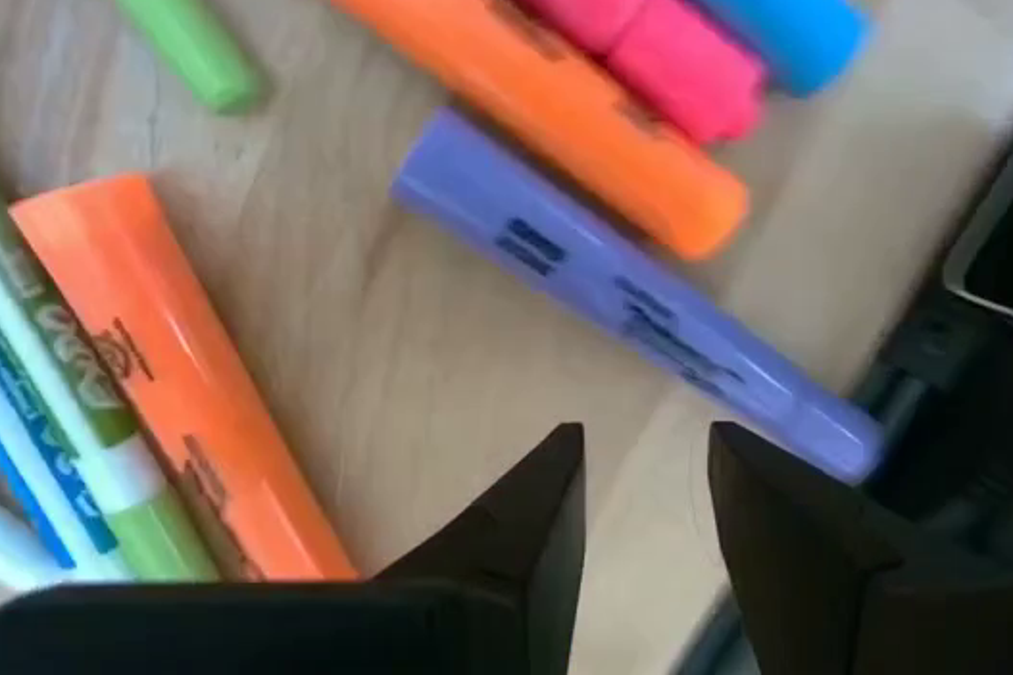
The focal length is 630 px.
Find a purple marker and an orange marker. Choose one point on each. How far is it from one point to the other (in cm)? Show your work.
Purple marker: at (464, 183), depth ≈ 11.3 cm
Orange marker: at (506, 62), depth ≈ 10.6 cm
Difference in the image plane ≈ 2.1 cm
Depth difference = 11.3 - 10.6 = 0.7 cm
Distance = √(difference in the image plane² + depth difference²) = √(2.1² + 0.7²) = 2.2 cm
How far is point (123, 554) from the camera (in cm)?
11.6
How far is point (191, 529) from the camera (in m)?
0.123
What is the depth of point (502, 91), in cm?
10.9
